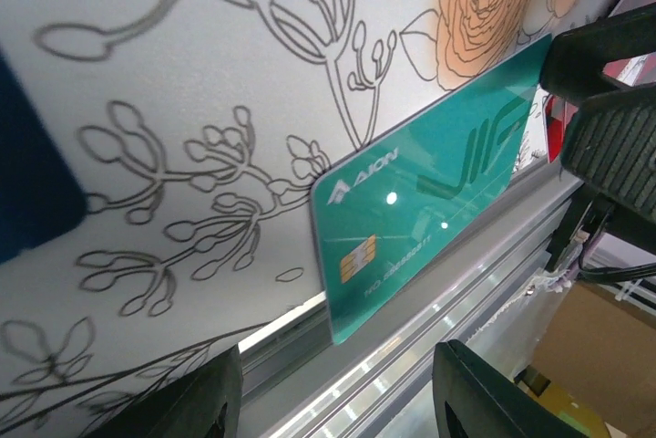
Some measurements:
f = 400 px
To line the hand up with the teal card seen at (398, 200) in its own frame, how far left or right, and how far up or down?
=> Right 1.3cm, up 3.8cm
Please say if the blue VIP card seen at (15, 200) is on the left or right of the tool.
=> Left
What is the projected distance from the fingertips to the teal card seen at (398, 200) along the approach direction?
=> 1.0cm
